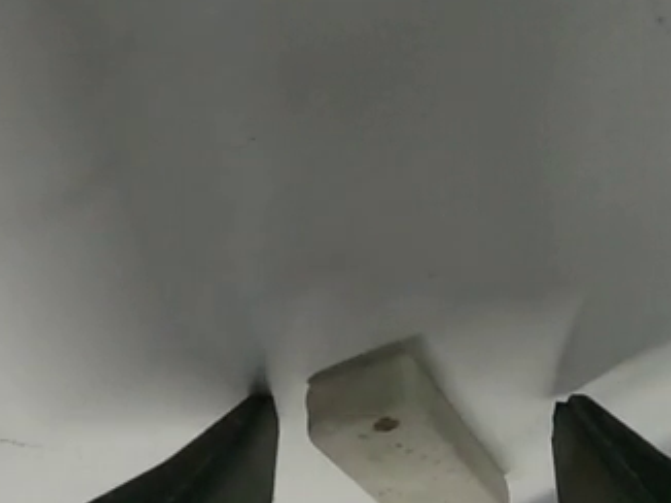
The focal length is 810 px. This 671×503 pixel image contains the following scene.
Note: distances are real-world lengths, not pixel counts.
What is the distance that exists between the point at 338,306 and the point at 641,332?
2.05 inches

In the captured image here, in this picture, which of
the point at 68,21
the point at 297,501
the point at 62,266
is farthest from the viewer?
the point at 297,501

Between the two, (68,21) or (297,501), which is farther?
(297,501)

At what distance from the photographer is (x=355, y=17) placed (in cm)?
9.1

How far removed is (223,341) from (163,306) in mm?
12

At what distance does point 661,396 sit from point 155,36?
0.11 m

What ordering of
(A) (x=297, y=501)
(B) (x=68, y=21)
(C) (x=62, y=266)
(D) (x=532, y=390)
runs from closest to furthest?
(B) (x=68, y=21) < (C) (x=62, y=266) < (D) (x=532, y=390) < (A) (x=297, y=501)

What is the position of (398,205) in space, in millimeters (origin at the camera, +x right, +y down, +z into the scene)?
(9, -6, 111)

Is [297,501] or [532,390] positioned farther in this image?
[297,501]

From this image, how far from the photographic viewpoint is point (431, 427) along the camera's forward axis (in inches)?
5.31

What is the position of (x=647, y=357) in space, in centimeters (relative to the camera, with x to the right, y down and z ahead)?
(5.5, 1.9, 13.8)

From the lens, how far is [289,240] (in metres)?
0.12

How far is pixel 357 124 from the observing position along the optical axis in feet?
0.33

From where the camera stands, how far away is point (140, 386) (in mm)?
140

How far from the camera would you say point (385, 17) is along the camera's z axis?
0.09 m

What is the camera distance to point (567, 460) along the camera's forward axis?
0.423 feet

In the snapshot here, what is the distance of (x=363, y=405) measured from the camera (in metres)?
0.13

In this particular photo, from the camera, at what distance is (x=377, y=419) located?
0.433ft

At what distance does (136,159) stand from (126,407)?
57 millimetres

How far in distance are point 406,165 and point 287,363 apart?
46 mm

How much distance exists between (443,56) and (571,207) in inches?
1.23

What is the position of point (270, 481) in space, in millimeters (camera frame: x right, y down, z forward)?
(-11, 40, 140)

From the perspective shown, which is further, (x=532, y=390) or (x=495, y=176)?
(x=532, y=390)
